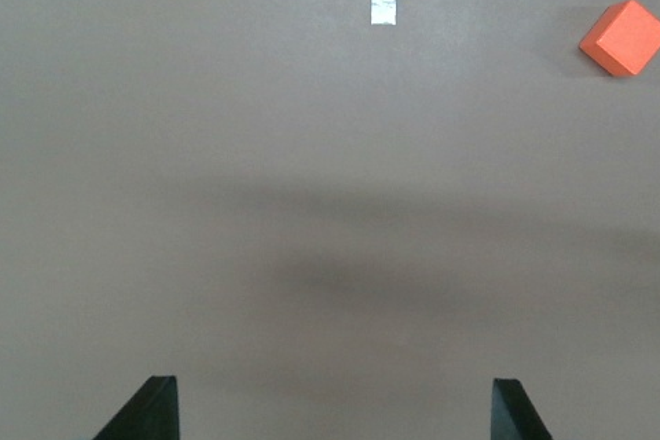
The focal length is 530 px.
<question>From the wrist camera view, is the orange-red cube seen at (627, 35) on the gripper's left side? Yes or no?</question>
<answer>No.</answer>
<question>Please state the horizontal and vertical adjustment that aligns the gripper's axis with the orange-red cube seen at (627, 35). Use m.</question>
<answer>0.240 m right and 0.172 m up.</answer>
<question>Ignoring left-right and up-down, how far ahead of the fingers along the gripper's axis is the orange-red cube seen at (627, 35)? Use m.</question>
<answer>0.325 m.</answer>
